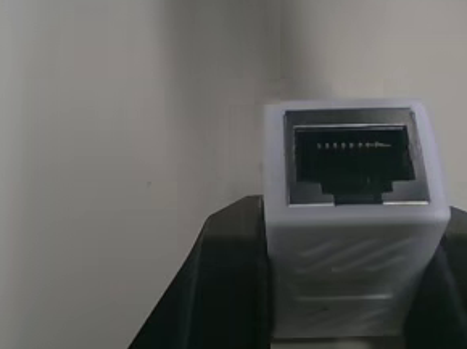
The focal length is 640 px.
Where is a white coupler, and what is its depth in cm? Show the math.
Pixel: (350, 211)
Edge pixels: (267, 221), (450, 217)
Apparent span = sqrt((450 - 267)^2 + (221 - 217)^2) = 183 px
True span ≈ 2.1 cm
Depth = focal length * true span / apparent span = 640 * 2.1 / 183 = 7.3 cm
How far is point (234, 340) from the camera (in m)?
0.065
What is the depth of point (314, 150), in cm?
7.8
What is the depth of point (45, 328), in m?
0.097
